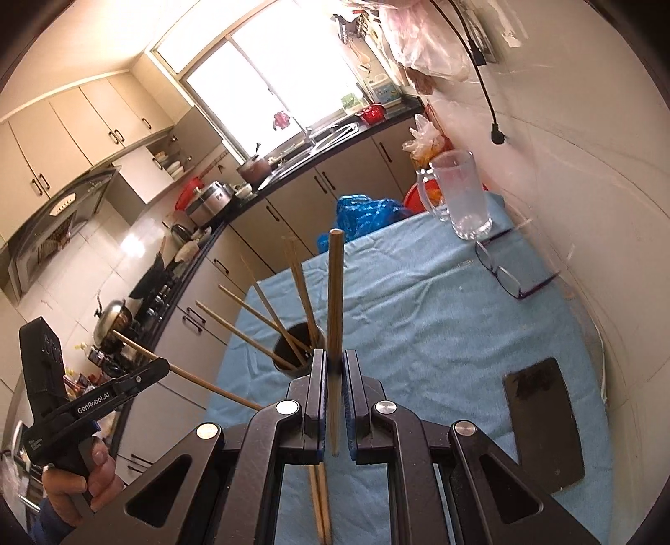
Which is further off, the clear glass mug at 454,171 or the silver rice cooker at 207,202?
The silver rice cooker.

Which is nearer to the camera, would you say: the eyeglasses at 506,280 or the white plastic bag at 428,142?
The eyeglasses.

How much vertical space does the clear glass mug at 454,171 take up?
5.7 inches.

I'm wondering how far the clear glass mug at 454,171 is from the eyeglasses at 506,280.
7.3 inches.

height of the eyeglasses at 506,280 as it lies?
1.1 inches.

